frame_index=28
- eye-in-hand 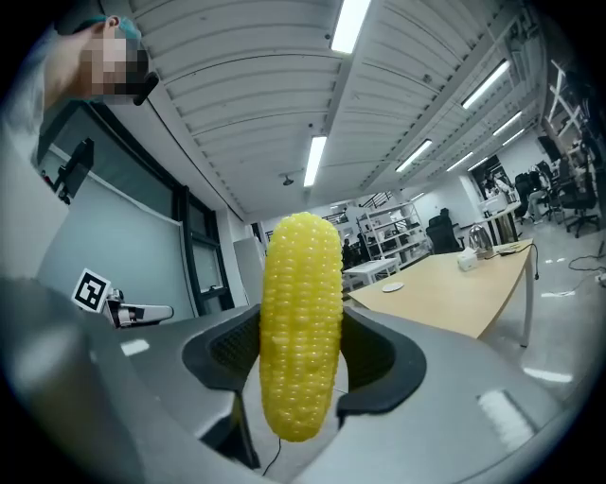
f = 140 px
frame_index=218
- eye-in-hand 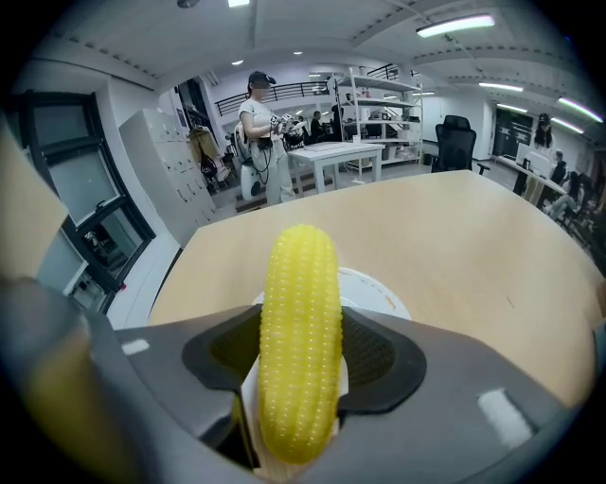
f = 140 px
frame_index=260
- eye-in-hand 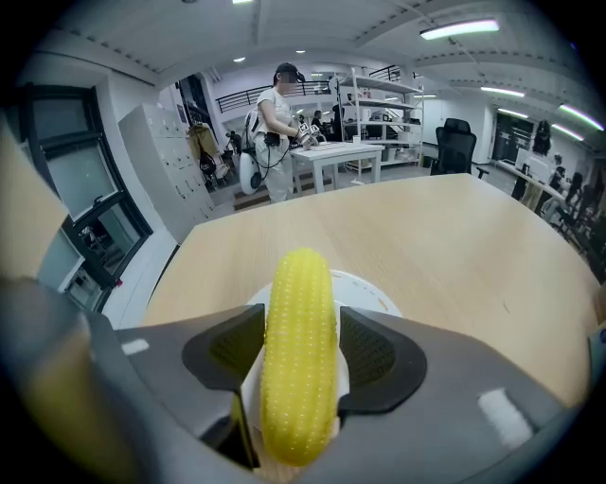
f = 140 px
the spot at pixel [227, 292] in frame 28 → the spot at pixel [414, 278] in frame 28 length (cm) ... 263
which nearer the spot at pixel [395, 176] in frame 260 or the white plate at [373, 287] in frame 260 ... white plate at [373, 287] in frame 260
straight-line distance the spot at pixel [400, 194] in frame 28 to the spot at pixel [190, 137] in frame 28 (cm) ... 571
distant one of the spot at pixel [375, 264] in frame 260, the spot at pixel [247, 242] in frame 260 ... spot at pixel [247, 242] in frame 260
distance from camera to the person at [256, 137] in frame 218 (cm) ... 106
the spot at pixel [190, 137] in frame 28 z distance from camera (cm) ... 125
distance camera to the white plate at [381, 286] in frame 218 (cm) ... 12
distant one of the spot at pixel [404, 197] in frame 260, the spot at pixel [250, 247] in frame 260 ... spot at pixel [404, 197] in frame 260
